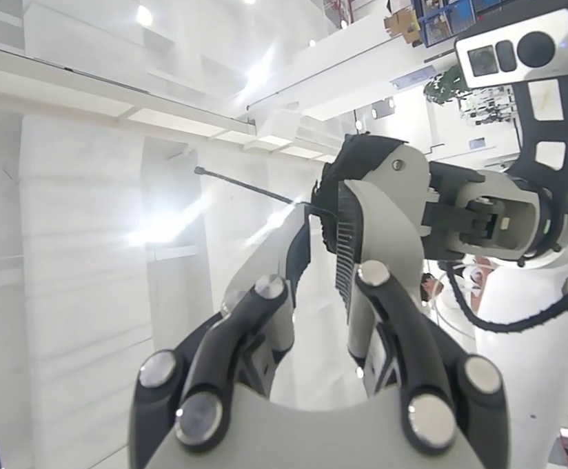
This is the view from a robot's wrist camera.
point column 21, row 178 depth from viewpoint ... 3.88 m
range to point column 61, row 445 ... 4.39 m
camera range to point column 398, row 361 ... 0.07 m
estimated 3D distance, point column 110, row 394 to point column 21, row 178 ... 2.91 m
